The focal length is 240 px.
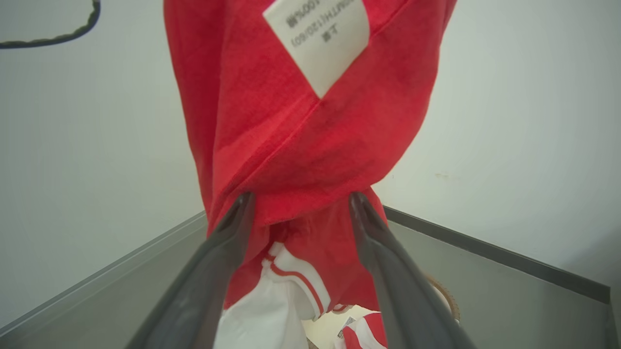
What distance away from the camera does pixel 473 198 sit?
1.893ft

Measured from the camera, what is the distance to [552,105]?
40.4 centimetres

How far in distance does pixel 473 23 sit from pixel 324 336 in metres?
0.66

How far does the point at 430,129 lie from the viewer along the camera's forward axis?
57.5cm

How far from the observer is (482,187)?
1.812 feet

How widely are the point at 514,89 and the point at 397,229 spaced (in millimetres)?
464

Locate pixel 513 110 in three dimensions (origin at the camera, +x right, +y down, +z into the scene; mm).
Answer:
(403, -167, 449)

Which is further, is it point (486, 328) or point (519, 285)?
point (519, 285)

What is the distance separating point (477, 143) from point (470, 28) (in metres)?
0.23

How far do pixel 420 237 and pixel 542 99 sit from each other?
45.0 centimetres

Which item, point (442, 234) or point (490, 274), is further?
point (442, 234)

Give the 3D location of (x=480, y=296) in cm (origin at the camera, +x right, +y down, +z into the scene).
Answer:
(40.4, 24.3, 54.6)

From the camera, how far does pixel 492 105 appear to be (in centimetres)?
46.9

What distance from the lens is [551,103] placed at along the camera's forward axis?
40.5 cm

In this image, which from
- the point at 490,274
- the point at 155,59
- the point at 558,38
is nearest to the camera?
the point at 558,38

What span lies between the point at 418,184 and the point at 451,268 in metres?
0.24

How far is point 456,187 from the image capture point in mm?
596

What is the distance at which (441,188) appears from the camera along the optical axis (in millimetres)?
623

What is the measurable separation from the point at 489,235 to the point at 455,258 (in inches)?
4.24

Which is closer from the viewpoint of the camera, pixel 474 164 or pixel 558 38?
pixel 558 38

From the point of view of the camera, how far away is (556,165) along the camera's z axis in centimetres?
43.9

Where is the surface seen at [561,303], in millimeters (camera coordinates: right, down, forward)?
(563, 244, 492)

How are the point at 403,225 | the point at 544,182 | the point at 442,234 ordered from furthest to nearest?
1. the point at 403,225
2. the point at 442,234
3. the point at 544,182
